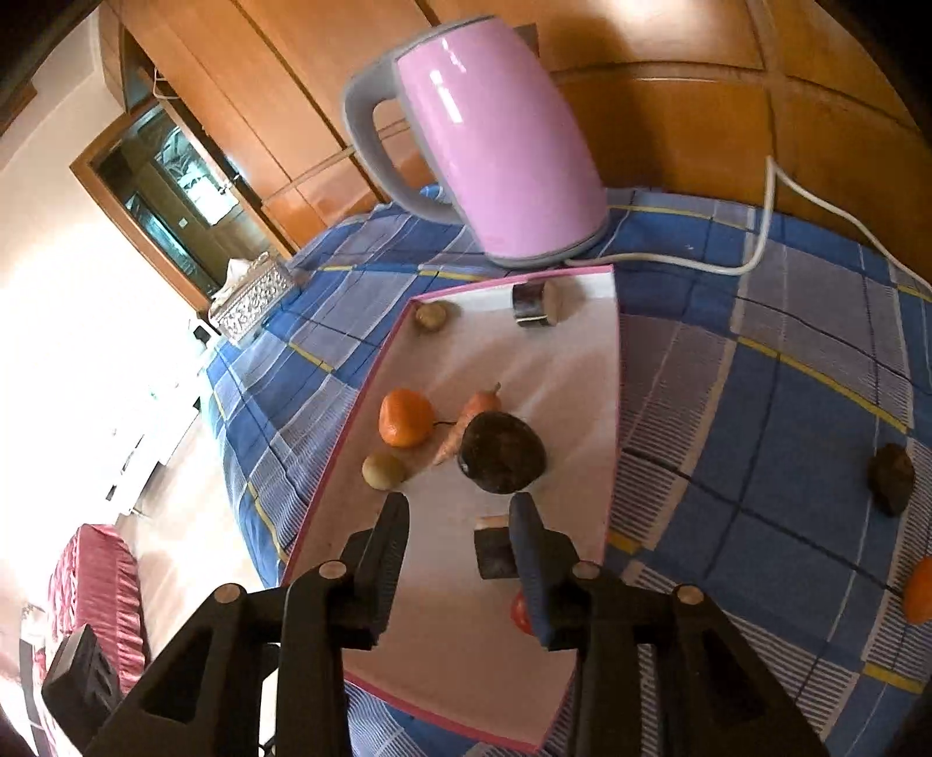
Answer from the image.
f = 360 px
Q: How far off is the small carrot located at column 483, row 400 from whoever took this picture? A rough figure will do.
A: 23 cm
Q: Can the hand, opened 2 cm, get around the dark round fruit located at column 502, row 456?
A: no
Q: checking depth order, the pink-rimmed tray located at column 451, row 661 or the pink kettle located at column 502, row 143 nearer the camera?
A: the pink-rimmed tray
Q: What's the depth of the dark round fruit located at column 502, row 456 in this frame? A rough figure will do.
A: 19 cm
